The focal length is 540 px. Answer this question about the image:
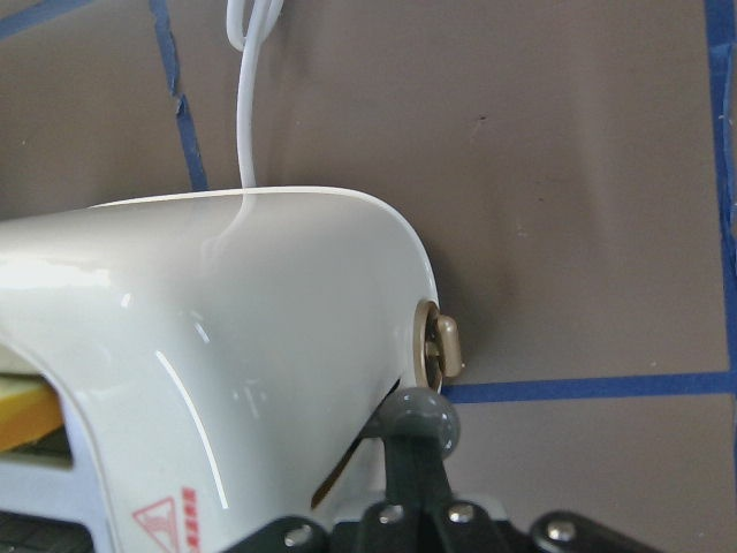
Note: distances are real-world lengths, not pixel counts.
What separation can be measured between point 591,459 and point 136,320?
0.223m

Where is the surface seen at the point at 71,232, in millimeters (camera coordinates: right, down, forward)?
(-95, -14, 170)

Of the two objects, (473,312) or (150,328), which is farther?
(473,312)

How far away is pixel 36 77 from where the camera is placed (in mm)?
308

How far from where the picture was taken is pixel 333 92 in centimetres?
25.4

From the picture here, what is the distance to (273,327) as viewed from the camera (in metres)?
0.132

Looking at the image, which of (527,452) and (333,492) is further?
(527,452)

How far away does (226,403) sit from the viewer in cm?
11.7

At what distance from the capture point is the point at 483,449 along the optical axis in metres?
0.272

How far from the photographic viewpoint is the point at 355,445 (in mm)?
153

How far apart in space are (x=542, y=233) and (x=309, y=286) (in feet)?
0.425

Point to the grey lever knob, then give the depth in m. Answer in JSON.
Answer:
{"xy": [423, 419], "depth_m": 0.162}

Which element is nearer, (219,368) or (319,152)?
(219,368)

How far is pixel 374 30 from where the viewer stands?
0.241 m

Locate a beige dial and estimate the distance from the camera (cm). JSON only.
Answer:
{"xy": [445, 349], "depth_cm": 22.3}

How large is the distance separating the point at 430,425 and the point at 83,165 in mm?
262

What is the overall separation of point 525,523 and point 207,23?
299mm

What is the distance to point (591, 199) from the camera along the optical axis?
0.751 ft

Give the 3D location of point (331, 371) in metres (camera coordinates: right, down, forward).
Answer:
(-0.011, 0.026, 0.146)
